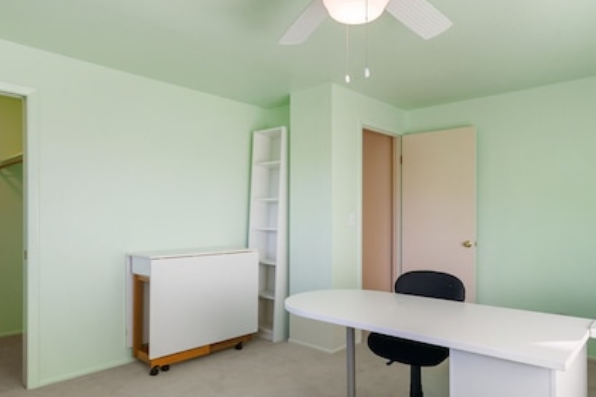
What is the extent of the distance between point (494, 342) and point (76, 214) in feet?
9.39

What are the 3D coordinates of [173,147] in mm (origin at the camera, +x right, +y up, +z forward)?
(-1082, 433, 3658)

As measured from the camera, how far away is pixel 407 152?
4.31 meters

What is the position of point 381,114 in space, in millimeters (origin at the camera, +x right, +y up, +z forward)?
(835, 821, 4130)

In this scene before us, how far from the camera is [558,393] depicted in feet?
4.36

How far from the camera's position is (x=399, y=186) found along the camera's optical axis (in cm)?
435

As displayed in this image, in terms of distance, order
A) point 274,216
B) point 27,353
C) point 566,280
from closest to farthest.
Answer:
point 27,353, point 566,280, point 274,216

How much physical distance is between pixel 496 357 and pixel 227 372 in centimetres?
220

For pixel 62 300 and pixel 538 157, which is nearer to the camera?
pixel 62 300

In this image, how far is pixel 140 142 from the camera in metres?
3.44

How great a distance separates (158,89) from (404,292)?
102 inches

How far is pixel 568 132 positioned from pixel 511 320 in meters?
2.41

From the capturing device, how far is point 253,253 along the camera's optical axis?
369cm

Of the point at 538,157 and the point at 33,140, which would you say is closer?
the point at 33,140

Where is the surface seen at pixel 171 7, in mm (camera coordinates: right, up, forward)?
(-675, 1018, 2293)

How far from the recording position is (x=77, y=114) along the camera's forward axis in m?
3.09

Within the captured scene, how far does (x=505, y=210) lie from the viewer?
3761 mm

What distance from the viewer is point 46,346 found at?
289 cm

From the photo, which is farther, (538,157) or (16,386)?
(538,157)

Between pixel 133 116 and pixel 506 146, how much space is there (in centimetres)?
327

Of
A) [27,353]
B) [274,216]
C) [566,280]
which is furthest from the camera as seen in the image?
[274,216]

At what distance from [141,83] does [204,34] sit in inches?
42.6

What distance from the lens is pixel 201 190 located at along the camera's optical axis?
387 cm
